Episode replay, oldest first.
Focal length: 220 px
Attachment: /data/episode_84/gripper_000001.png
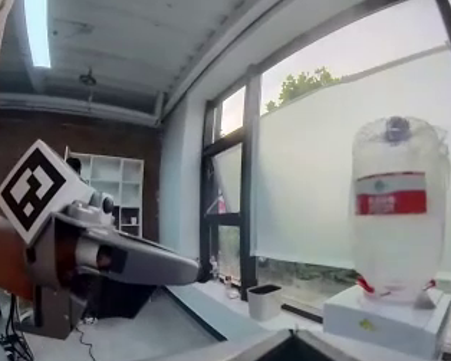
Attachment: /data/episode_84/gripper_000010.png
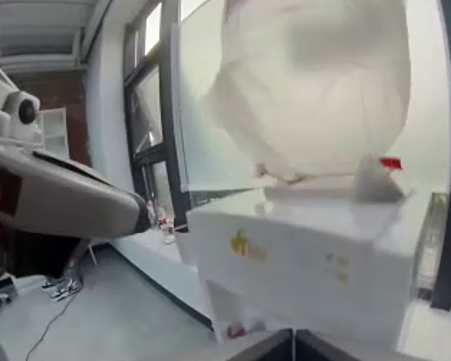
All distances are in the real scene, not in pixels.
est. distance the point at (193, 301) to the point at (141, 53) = 2318 mm
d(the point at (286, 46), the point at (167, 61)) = 1668 mm
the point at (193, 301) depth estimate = 1185 mm
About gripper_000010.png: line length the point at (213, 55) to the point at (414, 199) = 1416 mm
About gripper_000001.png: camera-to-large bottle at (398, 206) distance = 367 mm
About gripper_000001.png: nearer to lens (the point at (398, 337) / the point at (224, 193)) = the point at (398, 337)
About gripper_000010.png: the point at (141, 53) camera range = 2196 mm
